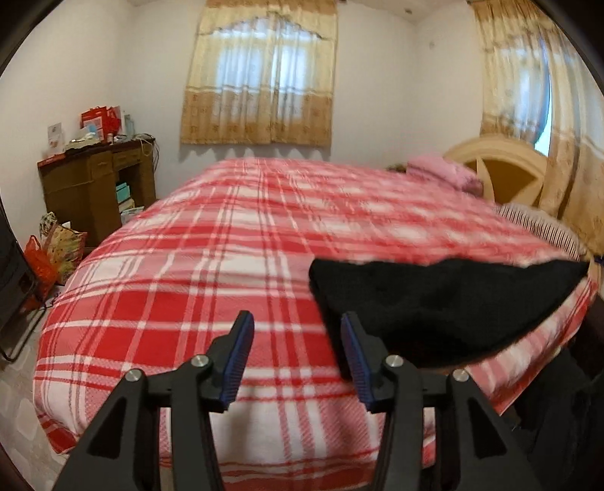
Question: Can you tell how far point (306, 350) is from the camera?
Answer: 156 mm

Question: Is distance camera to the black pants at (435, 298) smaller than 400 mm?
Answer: yep

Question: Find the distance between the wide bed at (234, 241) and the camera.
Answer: 285 mm

